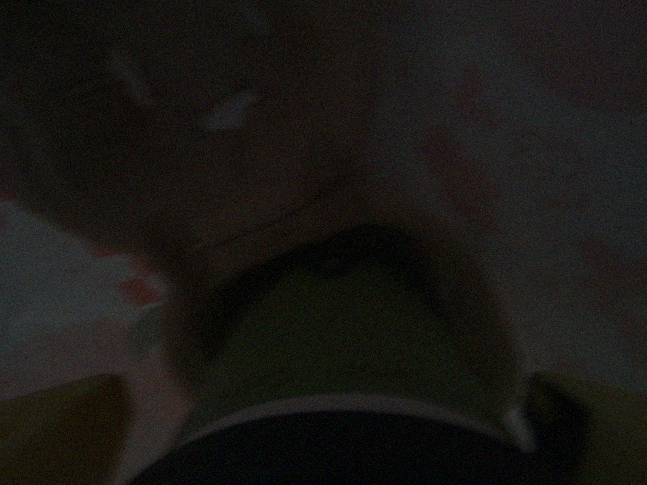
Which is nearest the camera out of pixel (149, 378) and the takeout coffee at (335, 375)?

The takeout coffee at (335, 375).

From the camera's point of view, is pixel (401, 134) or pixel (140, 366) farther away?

Pixel (140, 366).

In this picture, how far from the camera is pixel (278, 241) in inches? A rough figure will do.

Approx. 4 in.

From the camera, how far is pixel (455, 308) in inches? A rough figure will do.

Approx. 5 in.

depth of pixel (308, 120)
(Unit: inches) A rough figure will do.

Approx. 4 in.

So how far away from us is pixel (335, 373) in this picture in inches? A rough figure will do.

Approx. 3 in.

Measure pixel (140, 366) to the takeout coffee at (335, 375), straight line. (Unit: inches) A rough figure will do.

Approx. 6 in.

